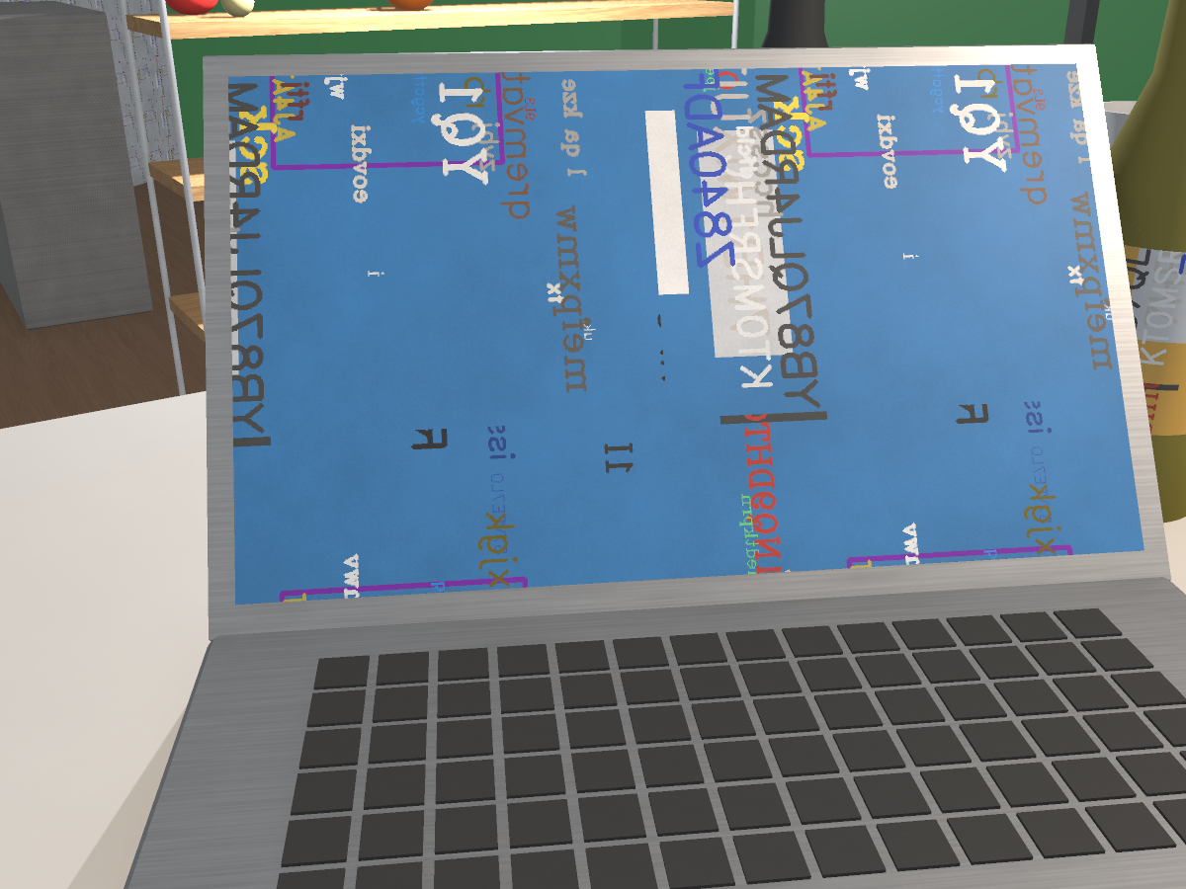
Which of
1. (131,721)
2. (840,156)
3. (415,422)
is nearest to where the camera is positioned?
(131,721)

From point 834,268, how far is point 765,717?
173 mm

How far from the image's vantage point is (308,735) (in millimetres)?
339

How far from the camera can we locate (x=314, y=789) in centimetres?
31.7

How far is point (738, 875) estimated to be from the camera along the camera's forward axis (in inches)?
11.37

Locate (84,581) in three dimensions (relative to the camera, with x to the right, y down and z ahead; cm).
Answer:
(-19.5, 5.2, 44.8)

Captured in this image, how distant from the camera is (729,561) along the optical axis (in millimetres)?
409

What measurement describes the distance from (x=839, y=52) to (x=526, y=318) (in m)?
0.160

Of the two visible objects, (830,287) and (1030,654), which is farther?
(830,287)

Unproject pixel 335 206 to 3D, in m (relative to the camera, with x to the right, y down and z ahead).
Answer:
(-0.092, -0.085, 0.418)

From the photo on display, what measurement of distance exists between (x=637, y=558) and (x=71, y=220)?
2.763 metres

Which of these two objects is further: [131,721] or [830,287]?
[830,287]

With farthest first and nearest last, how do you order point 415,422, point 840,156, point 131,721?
point 840,156 → point 415,422 → point 131,721

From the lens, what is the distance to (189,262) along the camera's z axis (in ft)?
11.258

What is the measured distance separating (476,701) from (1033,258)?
263 mm

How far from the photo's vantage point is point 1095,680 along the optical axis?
0.363 metres

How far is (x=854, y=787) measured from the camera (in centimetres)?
31.9

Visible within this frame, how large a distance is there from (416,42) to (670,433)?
4334 millimetres

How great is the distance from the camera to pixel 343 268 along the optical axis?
414 mm

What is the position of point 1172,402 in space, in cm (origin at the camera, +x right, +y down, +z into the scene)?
(23.1, -1.7, 46.7)

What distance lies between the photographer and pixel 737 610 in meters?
0.403

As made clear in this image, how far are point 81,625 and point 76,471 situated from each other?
14.4 centimetres
